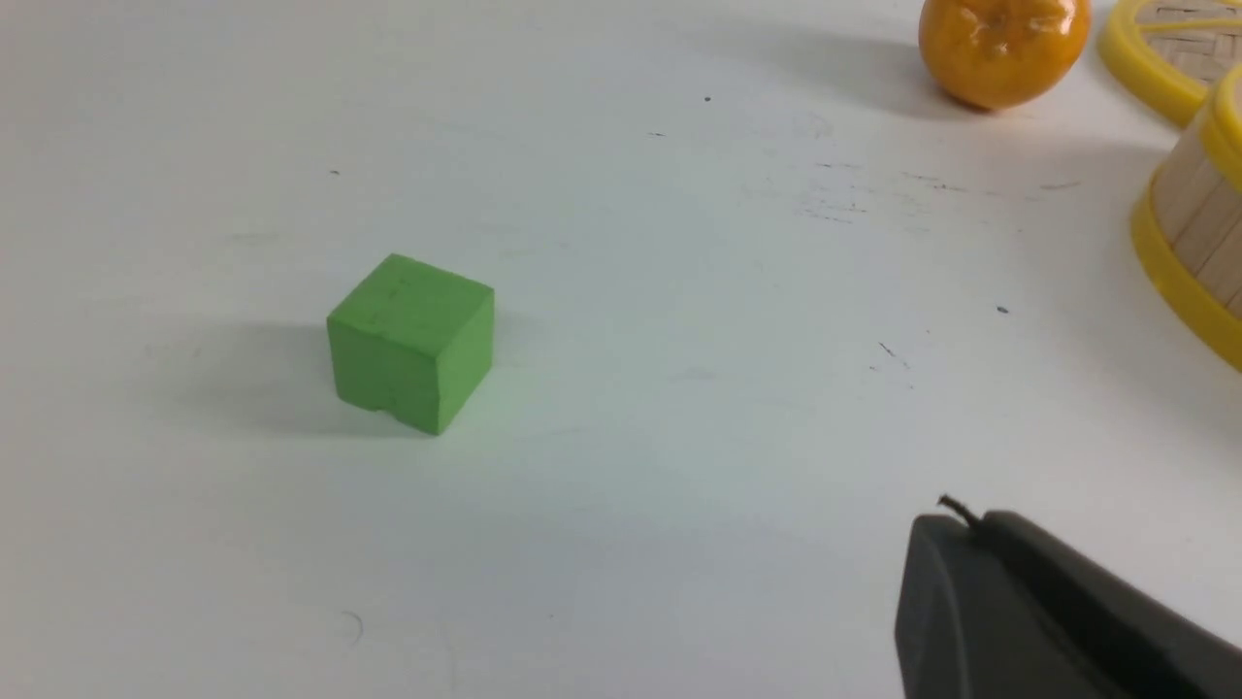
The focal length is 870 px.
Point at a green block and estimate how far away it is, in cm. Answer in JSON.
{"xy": [411, 321], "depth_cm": 23.6}
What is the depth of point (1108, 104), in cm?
49.8
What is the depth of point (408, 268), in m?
0.252
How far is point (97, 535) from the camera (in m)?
0.214
